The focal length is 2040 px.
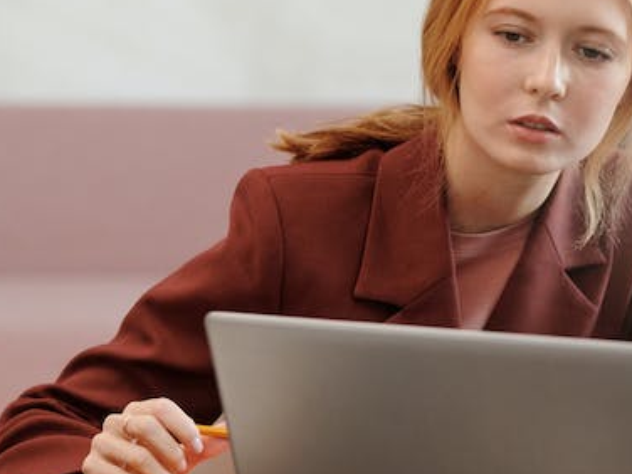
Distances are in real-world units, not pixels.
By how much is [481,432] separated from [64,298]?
103 inches

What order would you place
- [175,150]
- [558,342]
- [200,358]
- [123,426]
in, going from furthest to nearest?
[175,150], [200,358], [123,426], [558,342]

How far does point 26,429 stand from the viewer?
172 cm

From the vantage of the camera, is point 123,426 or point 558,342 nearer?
point 558,342

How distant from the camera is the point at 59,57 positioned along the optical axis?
4492 millimetres

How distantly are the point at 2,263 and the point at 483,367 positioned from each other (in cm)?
304

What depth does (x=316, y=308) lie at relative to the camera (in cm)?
190

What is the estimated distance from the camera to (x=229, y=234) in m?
1.93

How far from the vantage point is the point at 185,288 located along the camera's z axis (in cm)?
189

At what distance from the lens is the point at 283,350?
4.17ft

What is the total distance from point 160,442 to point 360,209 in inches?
18.4

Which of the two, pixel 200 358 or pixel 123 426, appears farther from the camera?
pixel 200 358

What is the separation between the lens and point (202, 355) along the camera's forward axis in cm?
186

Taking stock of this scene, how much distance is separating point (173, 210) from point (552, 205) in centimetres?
230

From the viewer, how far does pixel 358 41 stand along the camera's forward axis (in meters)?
4.55

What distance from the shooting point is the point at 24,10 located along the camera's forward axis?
4.48 meters

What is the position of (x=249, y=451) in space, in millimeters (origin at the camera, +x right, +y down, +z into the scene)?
(-43, 139, 1324)

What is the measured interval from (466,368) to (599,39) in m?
0.71

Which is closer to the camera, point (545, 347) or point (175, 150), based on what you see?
point (545, 347)

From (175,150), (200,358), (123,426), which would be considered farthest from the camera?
(175,150)

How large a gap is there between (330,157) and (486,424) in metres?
0.84

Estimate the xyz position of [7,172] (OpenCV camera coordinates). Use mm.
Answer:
(-629, -132, 4157)

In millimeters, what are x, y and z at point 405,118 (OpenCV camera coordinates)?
(89, -118, 2041)
